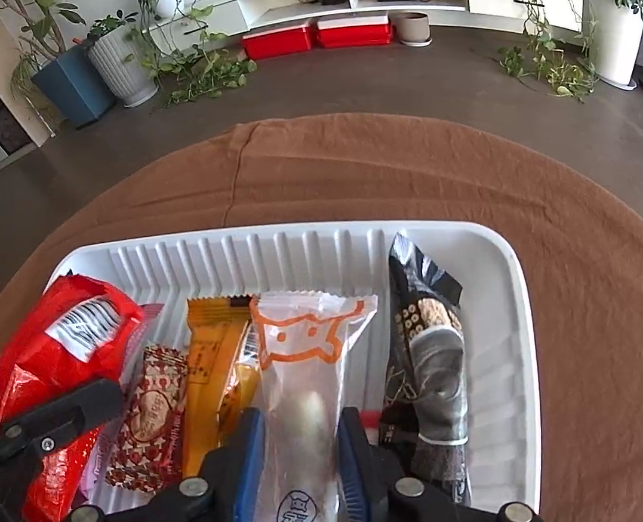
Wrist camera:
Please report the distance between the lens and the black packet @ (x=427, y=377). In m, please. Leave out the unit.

0.117

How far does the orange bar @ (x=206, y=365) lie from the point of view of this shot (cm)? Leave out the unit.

14.2

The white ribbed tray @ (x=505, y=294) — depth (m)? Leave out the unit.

0.144

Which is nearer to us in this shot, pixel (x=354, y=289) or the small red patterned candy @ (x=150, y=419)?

small red patterned candy @ (x=150, y=419)

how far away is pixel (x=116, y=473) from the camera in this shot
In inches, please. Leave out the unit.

5.5

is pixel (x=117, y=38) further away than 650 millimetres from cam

Yes

